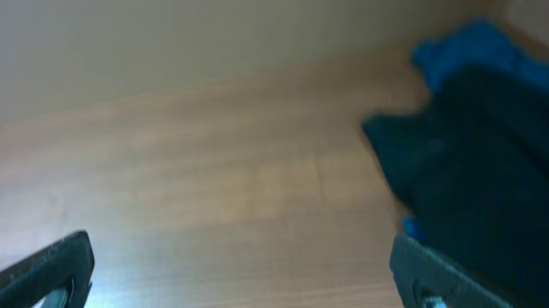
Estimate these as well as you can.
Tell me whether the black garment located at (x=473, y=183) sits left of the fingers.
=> nope
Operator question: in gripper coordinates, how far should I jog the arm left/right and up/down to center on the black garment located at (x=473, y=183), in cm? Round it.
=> right: 27 cm, down: 14 cm
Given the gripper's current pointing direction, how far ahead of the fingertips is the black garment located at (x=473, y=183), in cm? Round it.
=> ~25 cm
